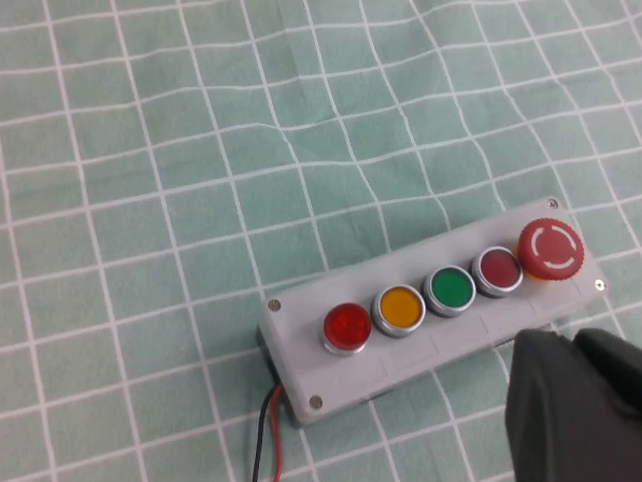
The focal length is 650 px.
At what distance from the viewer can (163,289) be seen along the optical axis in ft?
1.377

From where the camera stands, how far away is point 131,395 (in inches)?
15.46

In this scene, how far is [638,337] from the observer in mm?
460

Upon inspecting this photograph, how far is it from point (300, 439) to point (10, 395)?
0.567 feet

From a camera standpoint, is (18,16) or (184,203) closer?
(184,203)

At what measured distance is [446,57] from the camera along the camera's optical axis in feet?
1.723

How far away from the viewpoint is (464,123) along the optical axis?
1.663ft

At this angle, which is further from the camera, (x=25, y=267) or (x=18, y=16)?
(x=18, y=16)

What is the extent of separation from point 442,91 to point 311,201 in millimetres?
146

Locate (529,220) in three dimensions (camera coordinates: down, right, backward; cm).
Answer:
(-1.3, 12.9, -40.6)

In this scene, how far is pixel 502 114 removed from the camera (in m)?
0.515

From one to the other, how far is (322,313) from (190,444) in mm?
115

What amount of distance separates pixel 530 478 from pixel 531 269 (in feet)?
0.940

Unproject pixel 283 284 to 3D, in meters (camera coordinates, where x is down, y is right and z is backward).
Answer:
(0.029, -0.025, -0.433)

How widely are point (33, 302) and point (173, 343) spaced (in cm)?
8.9

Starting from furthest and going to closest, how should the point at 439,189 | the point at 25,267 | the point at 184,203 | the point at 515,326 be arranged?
the point at 439,189, the point at 184,203, the point at 25,267, the point at 515,326

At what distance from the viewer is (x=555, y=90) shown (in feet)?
1.749

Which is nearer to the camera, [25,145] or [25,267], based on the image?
[25,267]

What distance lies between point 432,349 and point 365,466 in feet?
0.296

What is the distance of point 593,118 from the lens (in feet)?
1.732

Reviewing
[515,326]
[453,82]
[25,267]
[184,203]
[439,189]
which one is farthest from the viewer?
[453,82]

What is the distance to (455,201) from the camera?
1.561ft

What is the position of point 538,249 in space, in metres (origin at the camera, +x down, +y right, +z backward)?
(0.005, 0.124, -0.376)
